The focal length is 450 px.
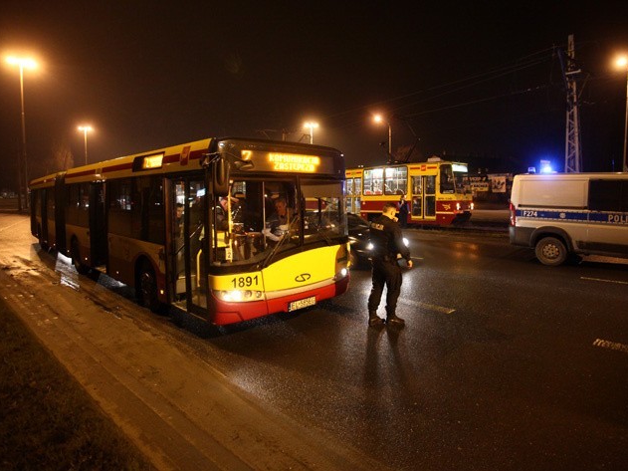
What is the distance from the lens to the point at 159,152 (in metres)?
7.31

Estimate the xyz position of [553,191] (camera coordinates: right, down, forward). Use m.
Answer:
(6.38, -1.16, 11.43)

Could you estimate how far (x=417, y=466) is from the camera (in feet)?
10.9

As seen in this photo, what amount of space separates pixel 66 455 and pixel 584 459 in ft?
12.8

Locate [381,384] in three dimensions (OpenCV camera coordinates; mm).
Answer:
(739, 1620, 4795)

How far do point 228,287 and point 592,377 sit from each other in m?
4.44

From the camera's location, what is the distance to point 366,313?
300 inches

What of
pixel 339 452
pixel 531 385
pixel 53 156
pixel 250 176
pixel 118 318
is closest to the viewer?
pixel 339 452

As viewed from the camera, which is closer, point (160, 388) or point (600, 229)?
point (160, 388)

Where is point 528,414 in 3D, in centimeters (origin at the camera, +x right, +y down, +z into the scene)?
(200, 167, 401)

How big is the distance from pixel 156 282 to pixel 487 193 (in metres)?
46.6

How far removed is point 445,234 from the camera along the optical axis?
20.3 m

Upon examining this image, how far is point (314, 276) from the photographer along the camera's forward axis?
22.1 ft

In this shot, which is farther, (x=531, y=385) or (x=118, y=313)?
(x=118, y=313)

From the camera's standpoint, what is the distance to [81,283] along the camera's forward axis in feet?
35.2

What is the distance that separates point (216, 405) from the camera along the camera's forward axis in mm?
4450

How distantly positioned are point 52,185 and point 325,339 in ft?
36.9

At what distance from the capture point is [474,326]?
662 centimetres

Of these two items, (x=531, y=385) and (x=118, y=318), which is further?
(x=118, y=318)

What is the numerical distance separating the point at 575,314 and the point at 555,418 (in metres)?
3.79

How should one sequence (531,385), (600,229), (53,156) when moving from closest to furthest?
1. (531,385)
2. (600,229)
3. (53,156)

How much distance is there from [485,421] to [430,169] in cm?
1847

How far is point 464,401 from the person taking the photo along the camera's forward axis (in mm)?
4319
